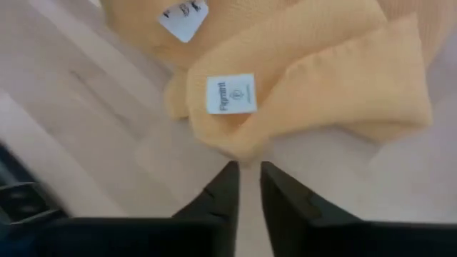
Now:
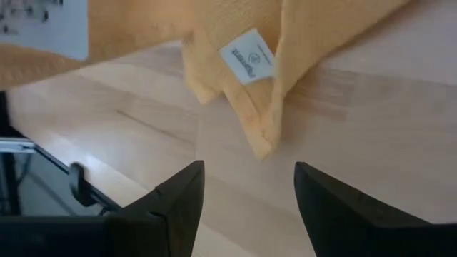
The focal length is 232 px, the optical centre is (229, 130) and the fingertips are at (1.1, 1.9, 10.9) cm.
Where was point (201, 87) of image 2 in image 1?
[172, 105]
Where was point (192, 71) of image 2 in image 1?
[174, 90]
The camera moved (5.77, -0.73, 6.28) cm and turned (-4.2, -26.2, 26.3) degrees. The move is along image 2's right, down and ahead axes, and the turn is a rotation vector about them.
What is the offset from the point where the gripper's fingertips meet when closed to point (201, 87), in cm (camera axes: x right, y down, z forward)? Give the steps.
Same point in image 1: (172, 105)
Lens distortion: small
Corrected for the turn = (172, 105) rotated by (4.2, 26.2, -26.3) degrees = (267, 92)
Parallax in x = 267 − 201 = 66 px
Pixels from centre = 267 − 229 = 38 px
Depth = (focal length × move right − pixels from centre × move ahead) ÷ parallax = (232 × 5.77 − 38 × 6.28) ÷ 66 = (1338.64 − 238.64) ÷ 66 = 1100 ÷ 66 = 16.7 cm
Right of the camera = (x − centre x) × depth ÷ focal length = (201 − 229) × 16.7 ÷ 232 = -2.0 cm
Down from the camera = (y − centre y) × depth ÷ focal length = (87 − 130) × 16.7 ÷ 232 = -3.1 cm
From the fingertips = (right, down, depth) − fingertips = (-2.0, -3.1, 16.7) − (1.1, 1.9, 10.9) = (-3.1, -5.0, 5.8) cm
Between the fingers? no
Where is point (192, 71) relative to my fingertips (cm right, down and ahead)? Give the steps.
Same point in image 1: (174, 90)
Lens distortion: small
Corrected for the turn = (174, 90) rotated by (4.2, 26.2, -26.3) degrees = (262, 78)
Parallax in x = 262 − 192 = 70 px
Pixels from centre = 262 − 229 = 33 px
Depth = (focal length × move right − pixels from centre × move ahead) ÷ parallax = (232 × 5.77 − 33 × 6.28) ÷ 70 = (1338.64 − 207.24) ÷ 70 = 1131.4 ÷ 70 = 16.2 cm
Right of the camera = (x − centre x) × depth ÷ focal length = (192 − 229) × 16.2 ÷ 232 = -2.6 cm
Down from the camera = (y − centre y) × depth ÷ focal length = (71 − 130) × 16.2 ÷ 232 = -4.1 cm
From the fingertips = (right, down, depth) − fingertips = (-2.6, -4.1, 16.2) − (1.1, 1.9, 10.9) = (-3.7, -6.0, 5.3) cm
Between the fingers? no
